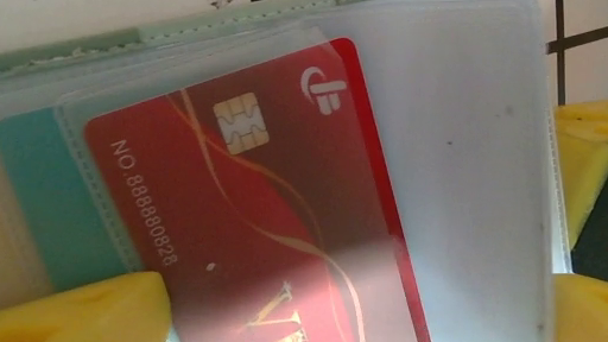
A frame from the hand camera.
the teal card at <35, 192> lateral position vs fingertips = Left 57 millimetres
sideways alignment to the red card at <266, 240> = Left 18 millimetres
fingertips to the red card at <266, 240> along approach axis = 6 millimetres
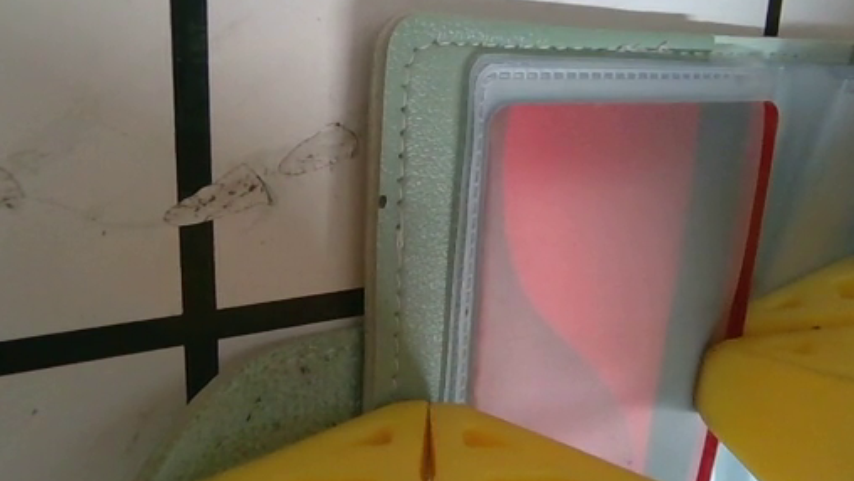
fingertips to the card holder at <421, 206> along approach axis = 8 millimetres
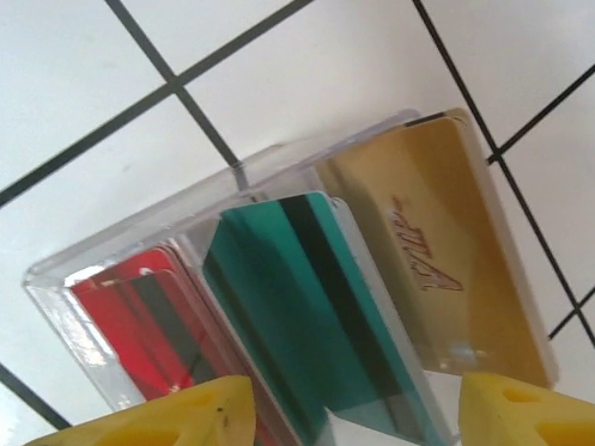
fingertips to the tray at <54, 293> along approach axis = 55 millimetres
